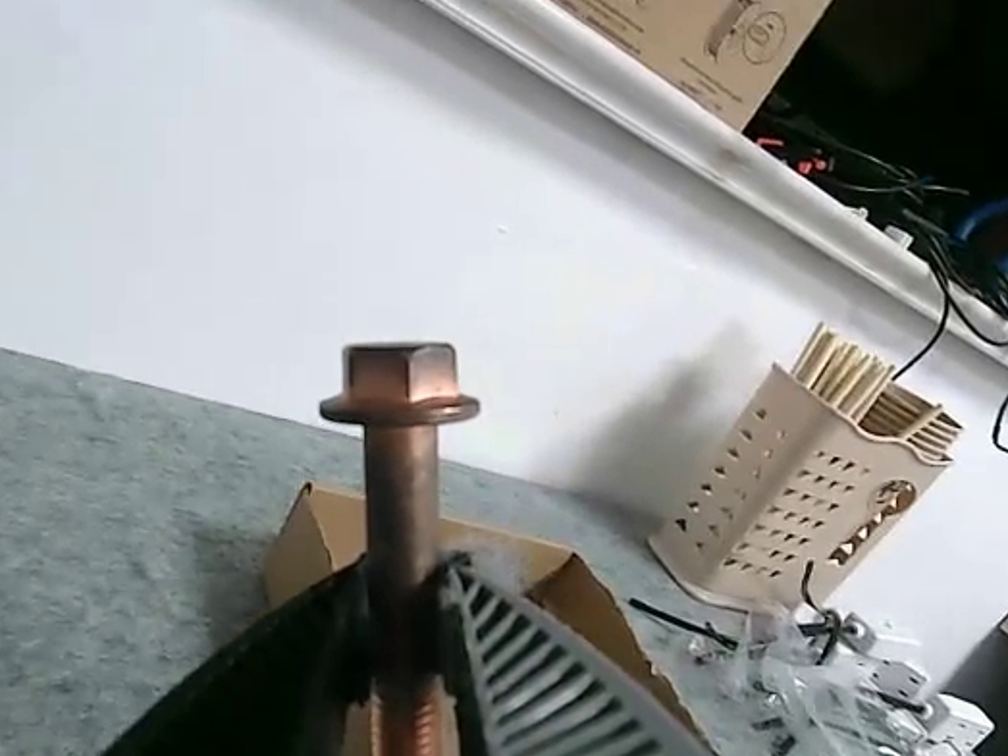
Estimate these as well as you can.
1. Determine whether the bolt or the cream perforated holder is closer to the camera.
The bolt sits closer.
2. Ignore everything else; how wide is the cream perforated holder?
My estimate is 19.1 centimeters.
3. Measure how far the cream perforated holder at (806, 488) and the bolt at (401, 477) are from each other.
Just about 52.6 centimeters.
